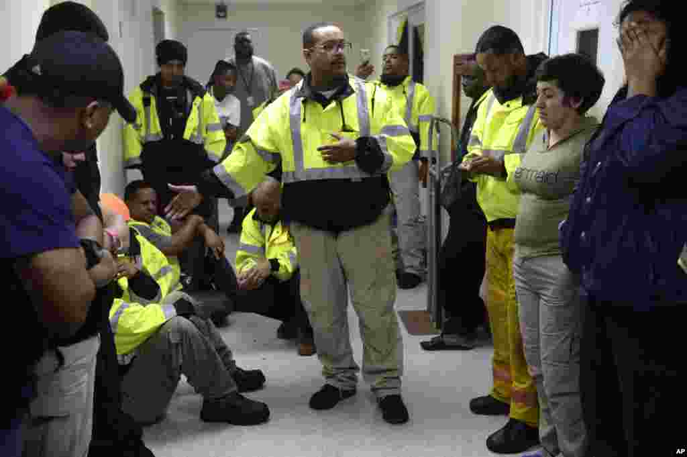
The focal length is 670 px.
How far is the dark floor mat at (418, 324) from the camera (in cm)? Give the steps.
Edges: (398, 311), (437, 332)
True span ≈ 25.5 cm
Apparent span = √((437 - 398)² + (332 - 311)²) = 44 px
Distance = focal length · true span / apparent span = 670 · 25.5 / 44 = 388.3 cm
